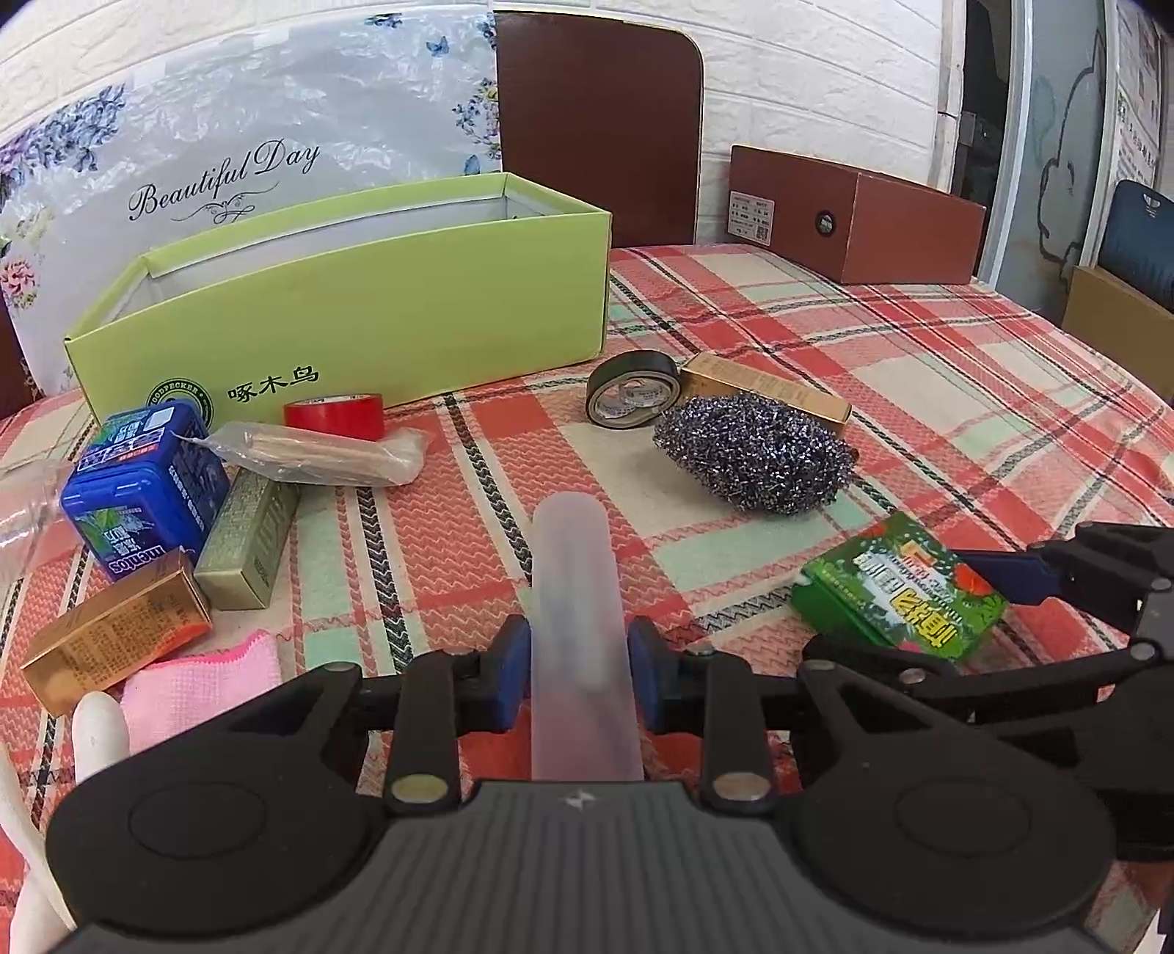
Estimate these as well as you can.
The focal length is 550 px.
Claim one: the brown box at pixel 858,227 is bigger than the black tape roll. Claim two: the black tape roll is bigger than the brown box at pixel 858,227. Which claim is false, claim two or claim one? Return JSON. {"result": "claim two"}
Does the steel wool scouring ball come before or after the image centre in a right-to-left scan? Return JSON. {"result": "before"}
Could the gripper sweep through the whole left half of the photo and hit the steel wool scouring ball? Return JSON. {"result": "no"}
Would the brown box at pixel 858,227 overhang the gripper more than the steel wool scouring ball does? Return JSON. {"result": "yes"}
